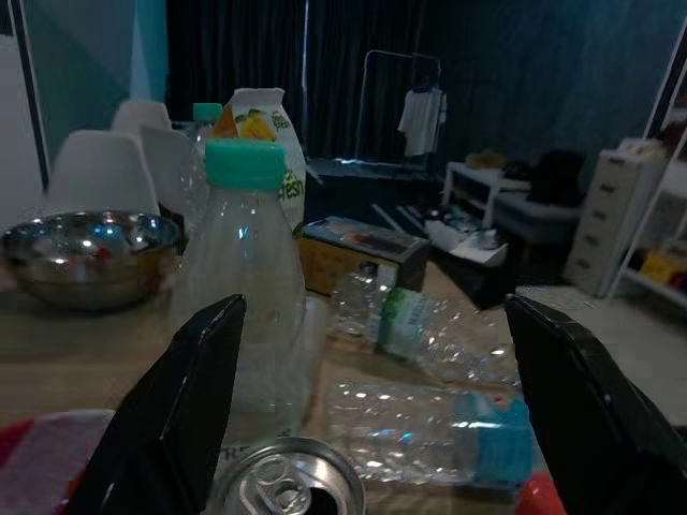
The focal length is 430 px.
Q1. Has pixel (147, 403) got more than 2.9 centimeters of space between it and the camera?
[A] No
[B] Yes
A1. B

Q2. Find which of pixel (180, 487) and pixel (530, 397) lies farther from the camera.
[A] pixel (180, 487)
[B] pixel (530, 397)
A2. B

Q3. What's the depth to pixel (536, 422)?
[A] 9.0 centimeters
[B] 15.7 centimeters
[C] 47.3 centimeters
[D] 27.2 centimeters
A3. A

